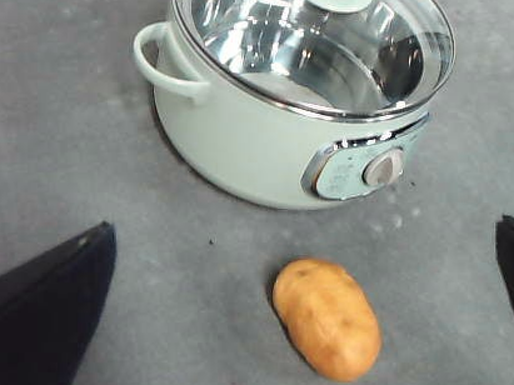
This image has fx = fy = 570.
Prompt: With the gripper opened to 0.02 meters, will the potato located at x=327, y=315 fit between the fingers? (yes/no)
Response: No.

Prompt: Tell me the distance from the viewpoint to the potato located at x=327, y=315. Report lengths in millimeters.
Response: 393 millimeters.

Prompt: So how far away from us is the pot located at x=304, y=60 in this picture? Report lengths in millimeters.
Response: 575 millimeters.

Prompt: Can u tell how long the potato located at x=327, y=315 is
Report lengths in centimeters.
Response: 9.0 centimeters.

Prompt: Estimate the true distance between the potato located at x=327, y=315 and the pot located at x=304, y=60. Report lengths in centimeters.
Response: 26.9 centimeters.

